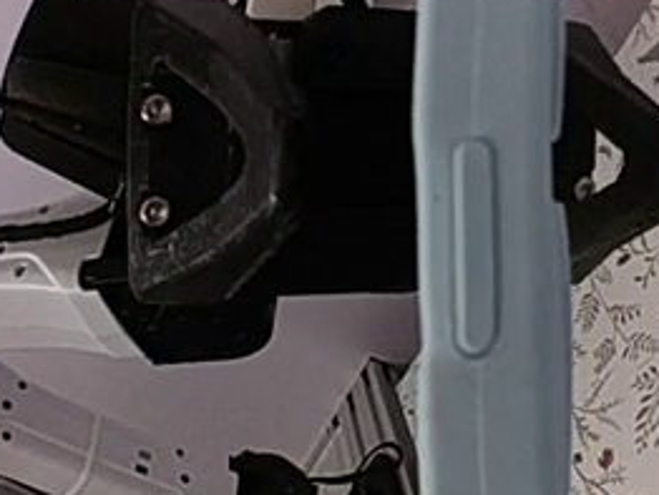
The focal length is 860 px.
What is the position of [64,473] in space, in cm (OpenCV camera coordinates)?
(-15.9, 13.2, 48.1)

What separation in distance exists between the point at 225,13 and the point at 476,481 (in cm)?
12.5

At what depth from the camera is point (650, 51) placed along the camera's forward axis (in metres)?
0.566

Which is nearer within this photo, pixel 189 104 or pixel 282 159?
pixel 282 159

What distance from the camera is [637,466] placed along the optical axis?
0.427 metres

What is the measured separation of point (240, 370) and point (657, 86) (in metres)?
0.448

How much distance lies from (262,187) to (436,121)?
73 mm

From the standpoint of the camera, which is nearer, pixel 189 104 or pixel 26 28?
pixel 189 104

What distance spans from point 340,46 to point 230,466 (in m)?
0.403

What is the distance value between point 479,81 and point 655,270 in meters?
0.450

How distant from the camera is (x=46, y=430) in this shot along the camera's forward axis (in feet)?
1.570

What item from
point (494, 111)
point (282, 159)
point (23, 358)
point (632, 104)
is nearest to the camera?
point (494, 111)

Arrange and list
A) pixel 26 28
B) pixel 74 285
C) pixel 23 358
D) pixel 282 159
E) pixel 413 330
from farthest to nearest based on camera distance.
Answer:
pixel 413 330 > pixel 23 358 > pixel 74 285 > pixel 26 28 > pixel 282 159

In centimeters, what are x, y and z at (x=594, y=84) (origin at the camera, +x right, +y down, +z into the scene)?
(5.2, -3.3, 16.3)

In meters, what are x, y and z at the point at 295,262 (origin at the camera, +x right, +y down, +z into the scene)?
(-0.008, 0.004, 0.201)

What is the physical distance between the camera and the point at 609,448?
45.3 cm

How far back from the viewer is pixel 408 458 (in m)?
0.654

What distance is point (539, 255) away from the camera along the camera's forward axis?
0.209 ft

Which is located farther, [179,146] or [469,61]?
[179,146]

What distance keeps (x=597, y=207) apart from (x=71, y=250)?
237mm

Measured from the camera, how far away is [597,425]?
47.2 cm

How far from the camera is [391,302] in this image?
0.775 meters

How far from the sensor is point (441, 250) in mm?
64
